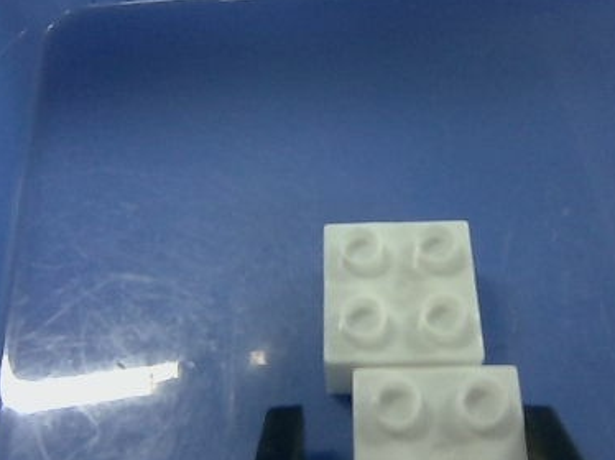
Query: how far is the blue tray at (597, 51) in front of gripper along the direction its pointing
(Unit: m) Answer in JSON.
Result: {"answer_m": 0.074}
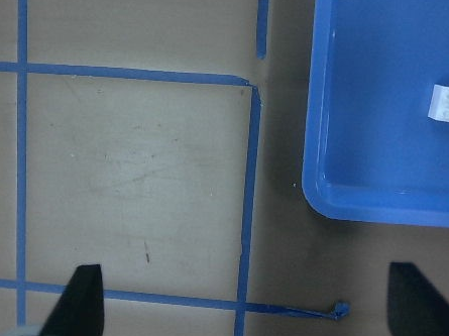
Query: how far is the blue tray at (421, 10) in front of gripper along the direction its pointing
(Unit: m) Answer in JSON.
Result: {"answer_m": 0.298}
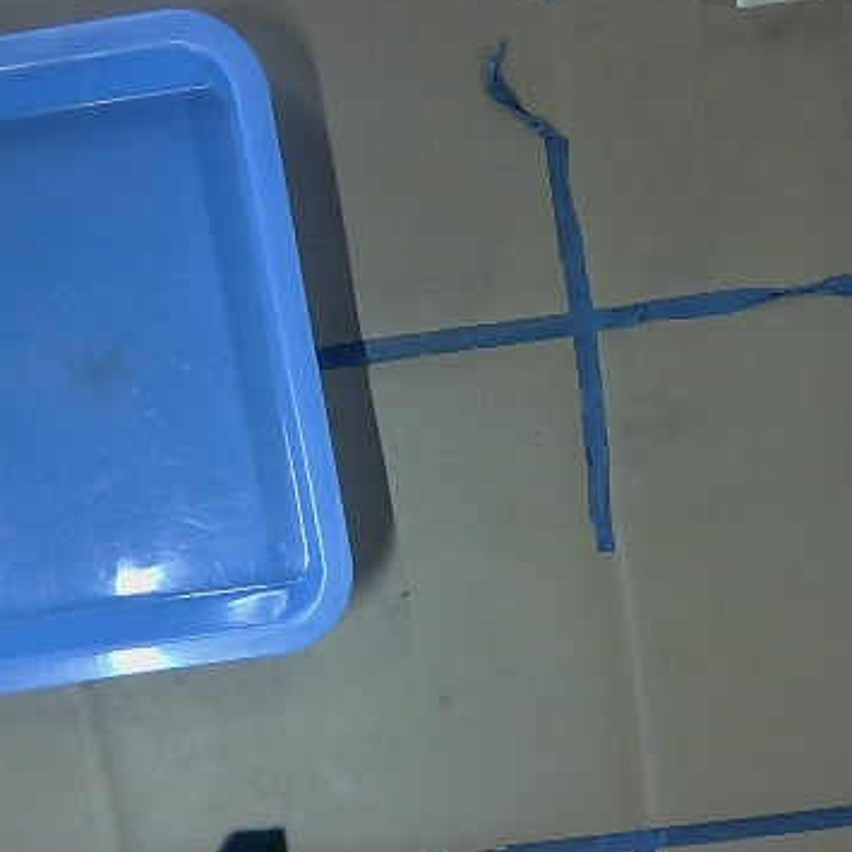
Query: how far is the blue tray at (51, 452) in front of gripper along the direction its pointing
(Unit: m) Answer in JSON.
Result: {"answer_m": 0.336}
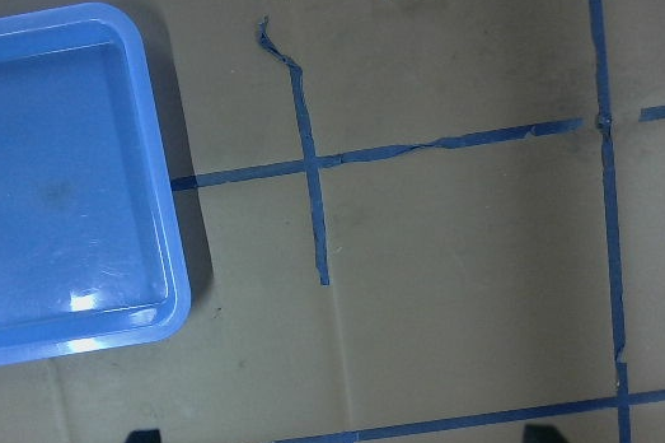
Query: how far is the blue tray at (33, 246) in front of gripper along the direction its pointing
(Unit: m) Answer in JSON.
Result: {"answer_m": 0.338}
